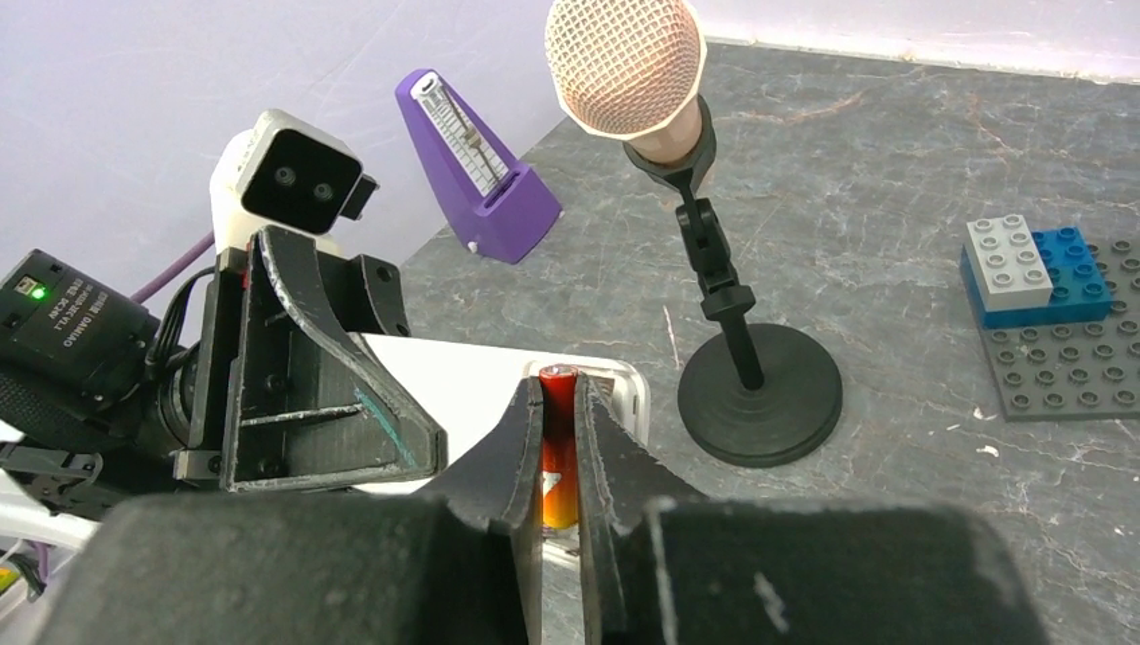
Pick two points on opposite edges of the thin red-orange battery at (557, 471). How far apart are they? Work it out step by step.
Physical span: about 3.8 cm
Endpoints: (557, 366), (557, 528)
Span in pixels = 528 - 366 = 162 px
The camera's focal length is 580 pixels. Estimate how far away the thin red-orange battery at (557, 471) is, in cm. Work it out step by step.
Depth = focal length * physical span / span in pixels = 580 * 3.8 / 162 = 13.6 cm
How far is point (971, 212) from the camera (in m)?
0.451
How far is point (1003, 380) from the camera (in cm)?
35.7
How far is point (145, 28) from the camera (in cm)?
52.5
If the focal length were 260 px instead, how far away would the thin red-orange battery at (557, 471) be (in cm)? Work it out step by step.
Depth = focal length * physical span / span in pixels = 260 * 3.8 / 162 = 6.1 cm
